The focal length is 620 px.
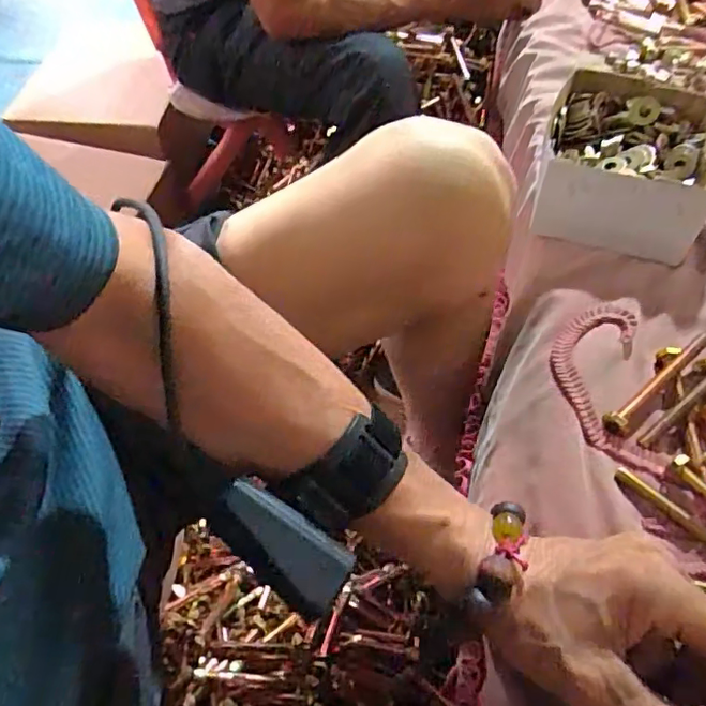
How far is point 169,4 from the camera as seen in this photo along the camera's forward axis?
0.95 meters

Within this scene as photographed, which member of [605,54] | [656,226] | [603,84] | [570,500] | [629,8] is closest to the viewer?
[570,500]

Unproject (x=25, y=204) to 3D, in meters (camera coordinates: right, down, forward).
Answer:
(-0.115, -0.052, 0.221)

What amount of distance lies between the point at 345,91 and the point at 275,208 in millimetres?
622

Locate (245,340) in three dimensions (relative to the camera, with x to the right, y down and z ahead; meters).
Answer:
(-0.048, -0.006, 0.280)

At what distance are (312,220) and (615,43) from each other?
1.972 ft

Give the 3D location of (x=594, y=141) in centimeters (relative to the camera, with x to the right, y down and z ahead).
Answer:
(21.7, -19.0, 55.8)

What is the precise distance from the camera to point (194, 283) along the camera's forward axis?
27.4 cm

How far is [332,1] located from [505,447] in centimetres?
66.5

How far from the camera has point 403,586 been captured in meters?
0.71

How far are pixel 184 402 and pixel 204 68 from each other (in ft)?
2.90

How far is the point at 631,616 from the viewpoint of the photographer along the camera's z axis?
10.68 inches

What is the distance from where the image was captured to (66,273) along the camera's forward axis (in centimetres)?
23.8

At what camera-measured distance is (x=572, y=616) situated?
28.1cm

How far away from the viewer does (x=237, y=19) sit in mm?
883

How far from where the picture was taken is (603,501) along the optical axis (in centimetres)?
37.2

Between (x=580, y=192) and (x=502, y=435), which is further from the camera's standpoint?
(x=580, y=192)

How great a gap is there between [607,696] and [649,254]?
357 millimetres

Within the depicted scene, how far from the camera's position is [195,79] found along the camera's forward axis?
1043mm

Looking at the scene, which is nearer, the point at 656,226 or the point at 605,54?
the point at 656,226

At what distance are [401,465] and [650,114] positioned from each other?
1.484 feet

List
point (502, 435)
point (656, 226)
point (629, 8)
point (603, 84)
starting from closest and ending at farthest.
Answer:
point (502, 435) < point (656, 226) < point (603, 84) < point (629, 8)

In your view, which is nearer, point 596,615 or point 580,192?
point 596,615
